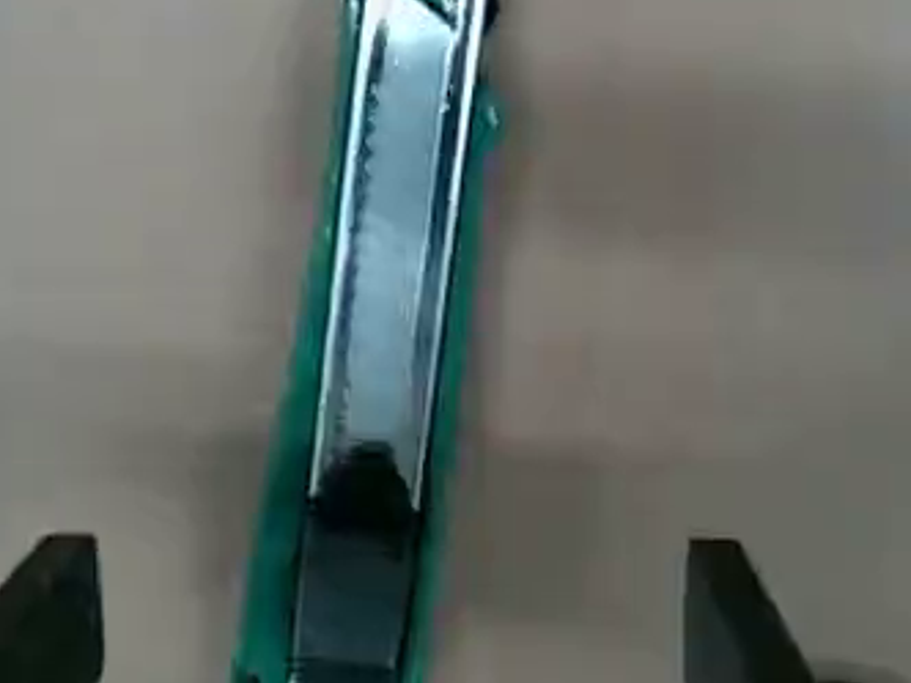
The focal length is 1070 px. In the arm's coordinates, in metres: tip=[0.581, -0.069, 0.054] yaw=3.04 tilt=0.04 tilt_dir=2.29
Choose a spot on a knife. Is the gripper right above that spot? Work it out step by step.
Knife: at (374, 363)
Spot straight below the gripper: (406, 461)
Offset right in the picture ~ -0.005 m
Offset up in the picture ~ 0.018 m
Picture right, in the arm's axes = (cos(yaw), sin(yaw)) = (cos(3.04), sin(3.04)) = (-0.995, 0.101)
Picture up, in the arm's axes = (-sin(yaw), cos(yaw)) = (-0.101, -0.995)
Move = offset right * picture right + offset up * picture up = -0.005 * (-0.995, 0.101) + 0.018 * (-0.101, -0.995) = (0.003, -0.018) m
Target = tip + move = (0.581, -0.069) + (0.003, -0.018) = (0.584, -0.087) m
Distance to move = sqrt(0.003**2 + (-0.018)**2) = 0.018 m
Lined up (within 0.02 m)? 0.018 < 0.02, so yes
